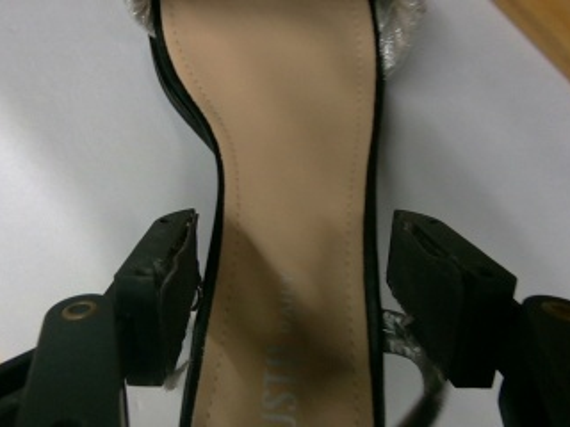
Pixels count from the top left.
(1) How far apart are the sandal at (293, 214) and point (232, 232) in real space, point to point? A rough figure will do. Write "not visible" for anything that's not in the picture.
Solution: I'd say 19 mm.
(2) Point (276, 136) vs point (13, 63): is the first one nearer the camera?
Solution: Yes.
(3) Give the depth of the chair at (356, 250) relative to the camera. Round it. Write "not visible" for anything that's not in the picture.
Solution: not visible
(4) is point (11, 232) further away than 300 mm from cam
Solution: No.
